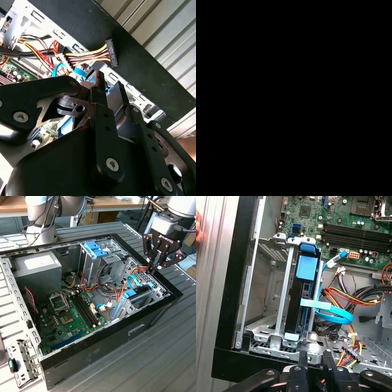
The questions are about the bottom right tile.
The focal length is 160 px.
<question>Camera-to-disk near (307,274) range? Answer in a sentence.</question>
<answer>I'd estimate 18.7 centimetres.</answer>
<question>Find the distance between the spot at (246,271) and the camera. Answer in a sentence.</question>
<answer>It's 18.5 centimetres away.</answer>
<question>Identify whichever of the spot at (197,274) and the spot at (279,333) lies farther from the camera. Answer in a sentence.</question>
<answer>That would be the spot at (197,274).</answer>
